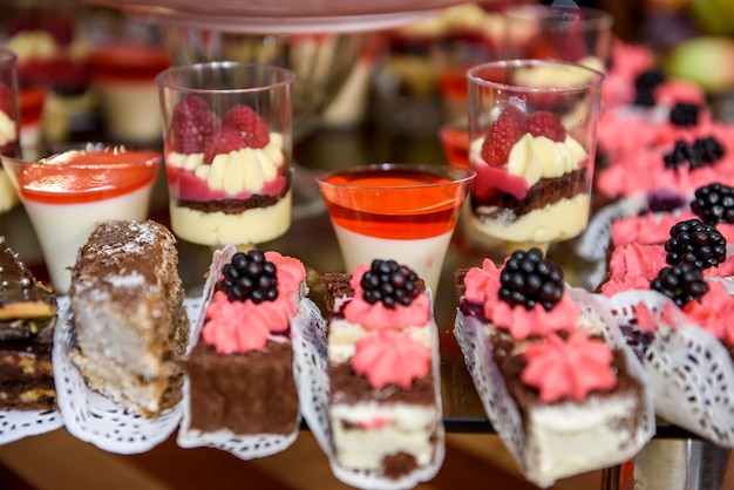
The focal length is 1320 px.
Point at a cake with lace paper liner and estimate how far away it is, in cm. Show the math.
Position in the image: (122, 338)
Edge pixels: (115, 450), (131, 220)
Span in pixels = √((131 - 115)² + (450 - 220)²) = 231 px
True span ≈ 8.2 cm
Distance from the camera = focal length × true span / span in pixels = 1320 × 8.2 / 231 = 46.9 cm
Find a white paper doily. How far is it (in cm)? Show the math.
Position in the image: (225, 435)
Edge pixels: (213, 254), (237, 456)
Span in pixels = √((237 - 213)² + (456 - 254)²) = 203 px
True span ≈ 7.0 cm
Distance from the camera = focal length × true span / span in pixels = 1320 × 7.0 / 203 = 45.5 cm
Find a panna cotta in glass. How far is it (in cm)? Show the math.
Position in the image: (396, 213)
Edge pixels: (326, 208), (457, 217)
Span in pixels = √((457 - 326)² + (217 - 208)²) = 131 px
True span ≈ 5.3 cm
Distance from the camera = focal length × true span / span in pixels = 1320 × 5.3 / 131 = 53.4 cm
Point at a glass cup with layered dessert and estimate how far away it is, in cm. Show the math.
Position in the image: (532, 149)
Edge pixels: (528, 247), (537, 60)
Span in pixels = √((537 - 528)² + (247 - 60)²) = 187 px
True span ≈ 7.8 cm
Distance from the camera = focal length × true span / span in pixels = 1320 × 7.8 / 187 = 55.1 cm
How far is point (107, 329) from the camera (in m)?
0.46
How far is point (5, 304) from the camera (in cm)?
47.3
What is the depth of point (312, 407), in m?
0.46
